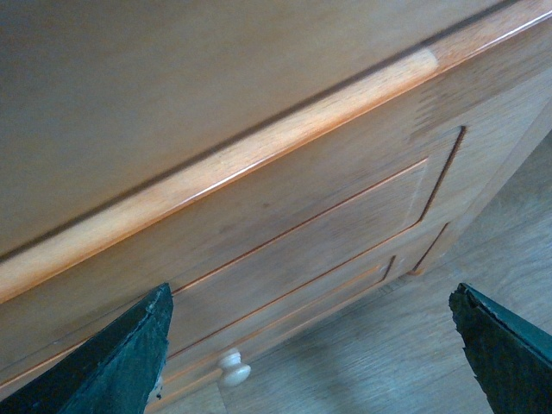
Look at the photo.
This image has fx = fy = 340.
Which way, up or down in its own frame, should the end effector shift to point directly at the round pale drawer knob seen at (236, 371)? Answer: Go down.
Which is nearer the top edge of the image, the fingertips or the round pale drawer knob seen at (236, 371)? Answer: The fingertips are closer to the top edge than the round pale drawer knob seen at (236, 371).
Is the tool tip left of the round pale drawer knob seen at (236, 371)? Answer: No
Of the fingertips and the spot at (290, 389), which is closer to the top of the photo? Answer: The fingertips are nearer the top of the photo than the spot at (290, 389).
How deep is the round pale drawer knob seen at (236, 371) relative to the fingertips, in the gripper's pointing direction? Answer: Estimated 3.4 inches.
